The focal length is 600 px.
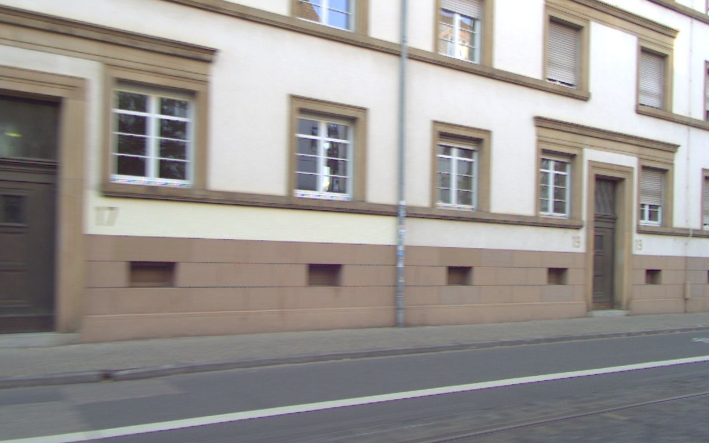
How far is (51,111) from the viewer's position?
10593 mm

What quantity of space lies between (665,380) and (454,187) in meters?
7.25

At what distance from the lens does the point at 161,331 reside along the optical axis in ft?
31.7

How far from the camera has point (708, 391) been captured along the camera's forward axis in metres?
7.10

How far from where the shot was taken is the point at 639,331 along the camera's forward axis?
13330 millimetres

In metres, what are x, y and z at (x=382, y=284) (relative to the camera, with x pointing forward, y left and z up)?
(12.23, -0.55, -1.26)

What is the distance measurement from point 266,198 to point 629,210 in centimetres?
1125

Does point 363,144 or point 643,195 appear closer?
point 363,144

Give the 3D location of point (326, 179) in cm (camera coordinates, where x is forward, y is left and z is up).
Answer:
(1428, 68, 97)

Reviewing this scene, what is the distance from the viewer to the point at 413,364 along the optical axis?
8.44 m

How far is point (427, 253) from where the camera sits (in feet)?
42.4

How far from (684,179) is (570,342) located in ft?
33.6

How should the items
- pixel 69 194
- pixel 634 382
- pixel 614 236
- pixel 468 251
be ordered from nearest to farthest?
pixel 634 382 → pixel 69 194 → pixel 468 251 → pixel 614 236

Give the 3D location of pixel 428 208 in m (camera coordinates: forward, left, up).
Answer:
(12.88, -1.56, 0.27)

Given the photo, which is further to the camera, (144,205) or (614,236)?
(614,236)

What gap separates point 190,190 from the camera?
32.5 feet

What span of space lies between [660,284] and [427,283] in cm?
897

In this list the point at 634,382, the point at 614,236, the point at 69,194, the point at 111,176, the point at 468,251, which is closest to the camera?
the point at 634,382

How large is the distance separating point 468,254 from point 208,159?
21.0 feet

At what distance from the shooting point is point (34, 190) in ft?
29.2

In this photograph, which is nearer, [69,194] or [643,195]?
[69,194]

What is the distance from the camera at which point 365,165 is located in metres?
12.1

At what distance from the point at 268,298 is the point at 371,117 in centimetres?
415
